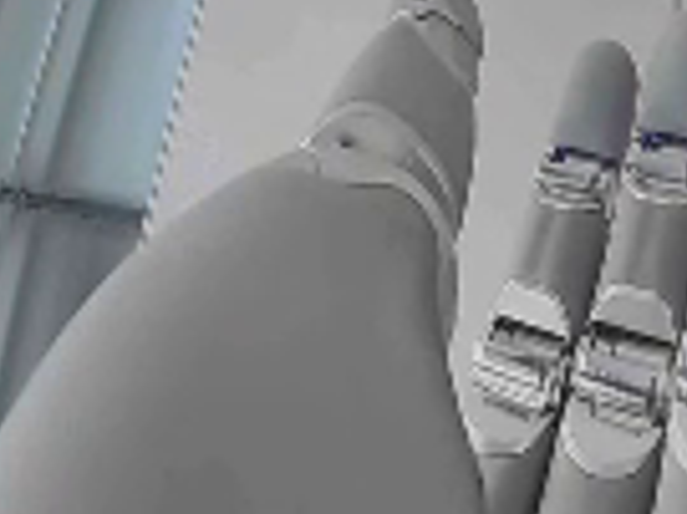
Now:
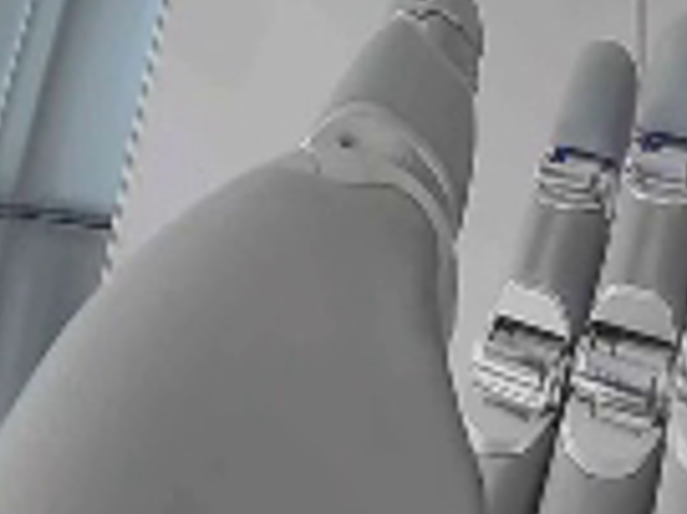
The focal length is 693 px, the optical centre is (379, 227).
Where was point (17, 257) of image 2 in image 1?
[47, 245]
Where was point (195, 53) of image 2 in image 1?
[231, 54]
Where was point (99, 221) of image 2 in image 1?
[131, 211]
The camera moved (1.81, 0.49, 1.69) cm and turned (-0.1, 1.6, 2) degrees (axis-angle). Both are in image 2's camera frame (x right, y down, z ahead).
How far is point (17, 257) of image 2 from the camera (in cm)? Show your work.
In image 1: (47, 245)
Lens distortion: too large to triangulate
Depth ≈ 181.5 cm
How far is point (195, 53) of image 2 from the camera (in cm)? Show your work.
In image 1: (231, 54)
Lens distortion: too large to triangulate
Depth ≈ 126.1 cm
